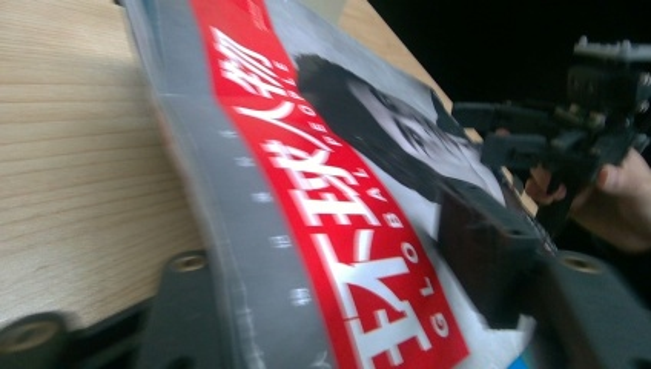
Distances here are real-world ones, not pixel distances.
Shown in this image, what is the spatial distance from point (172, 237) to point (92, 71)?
9.9cm

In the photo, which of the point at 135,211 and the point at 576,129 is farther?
the point at 576,129

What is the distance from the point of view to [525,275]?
0.07m

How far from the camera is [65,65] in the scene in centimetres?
16.1

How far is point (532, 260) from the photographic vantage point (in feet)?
0.23

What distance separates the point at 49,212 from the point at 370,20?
52.8 centimetres

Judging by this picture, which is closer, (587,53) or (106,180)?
(106,180)

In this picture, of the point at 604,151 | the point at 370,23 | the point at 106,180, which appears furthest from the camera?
the point at 370,23

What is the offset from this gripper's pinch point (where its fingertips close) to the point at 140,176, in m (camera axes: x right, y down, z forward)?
(-0.095, -0.011, 0.040)

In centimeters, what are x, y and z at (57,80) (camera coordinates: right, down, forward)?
(-12.5, -4.9, 15.4)

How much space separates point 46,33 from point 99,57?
0.90 inches

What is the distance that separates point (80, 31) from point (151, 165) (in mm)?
90

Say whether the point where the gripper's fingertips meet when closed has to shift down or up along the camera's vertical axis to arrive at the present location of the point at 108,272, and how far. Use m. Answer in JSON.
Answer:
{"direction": "down", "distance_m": 0.026}

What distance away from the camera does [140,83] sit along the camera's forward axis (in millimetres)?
182

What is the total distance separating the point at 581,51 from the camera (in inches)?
10.63

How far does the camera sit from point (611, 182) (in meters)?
0.27

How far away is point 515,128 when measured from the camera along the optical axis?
29.8 centimetres

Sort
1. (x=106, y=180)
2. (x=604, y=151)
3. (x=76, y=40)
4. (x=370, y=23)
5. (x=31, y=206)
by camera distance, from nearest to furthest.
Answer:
(x=31, y=206), (x=106, y=180), (x=76, y=40), (x=604, y=151), (x=370, y=23)

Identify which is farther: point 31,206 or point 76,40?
point 76,40

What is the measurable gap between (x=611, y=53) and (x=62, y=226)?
352mm

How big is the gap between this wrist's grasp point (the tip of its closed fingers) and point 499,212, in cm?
4.7

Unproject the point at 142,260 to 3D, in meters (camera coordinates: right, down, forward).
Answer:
(-0.074, 0.031, 0.134)

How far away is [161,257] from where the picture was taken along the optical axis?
0.457ft

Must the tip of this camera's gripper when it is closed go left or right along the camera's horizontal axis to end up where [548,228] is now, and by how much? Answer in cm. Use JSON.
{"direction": "right", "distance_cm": 18.8}

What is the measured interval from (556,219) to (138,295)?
1.037 ft

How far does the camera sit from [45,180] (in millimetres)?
129

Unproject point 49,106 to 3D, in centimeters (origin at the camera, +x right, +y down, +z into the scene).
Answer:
(-12.2, -3.4, 14.6)
